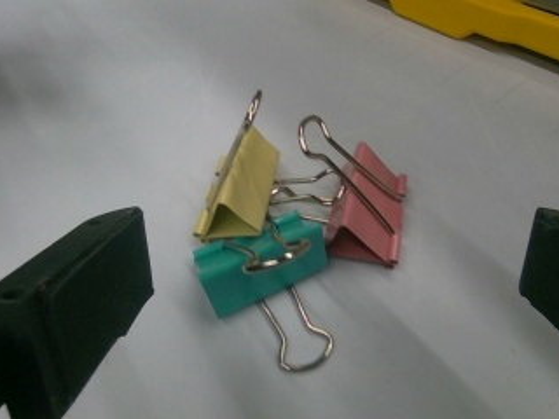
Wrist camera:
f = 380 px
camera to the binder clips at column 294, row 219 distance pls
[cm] 13.0 cm.
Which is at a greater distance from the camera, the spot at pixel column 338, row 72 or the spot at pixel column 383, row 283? The spot at pixel column 338, row 72.
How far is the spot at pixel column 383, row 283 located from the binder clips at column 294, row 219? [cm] 3.9 cm.
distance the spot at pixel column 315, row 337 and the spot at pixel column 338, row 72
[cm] 15.5 cm.
